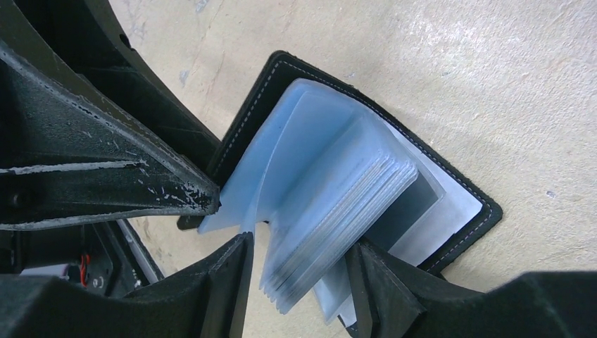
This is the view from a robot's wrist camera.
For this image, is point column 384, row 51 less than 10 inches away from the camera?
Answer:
yes
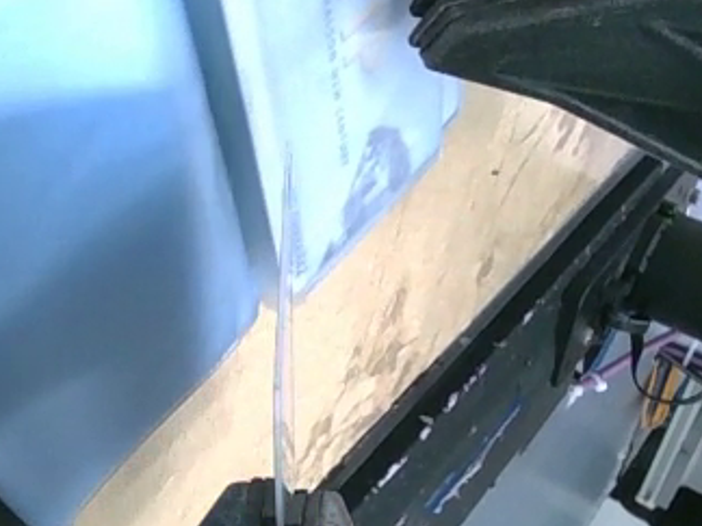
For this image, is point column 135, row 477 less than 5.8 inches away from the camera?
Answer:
no
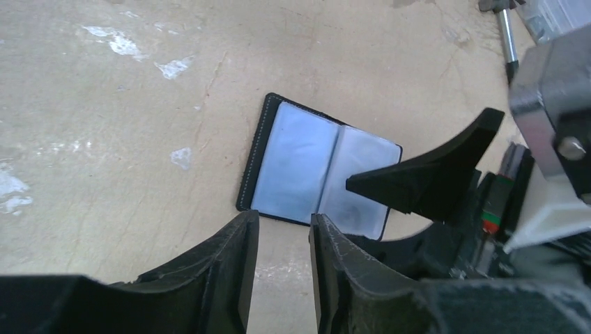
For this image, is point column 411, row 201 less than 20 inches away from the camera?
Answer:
yes
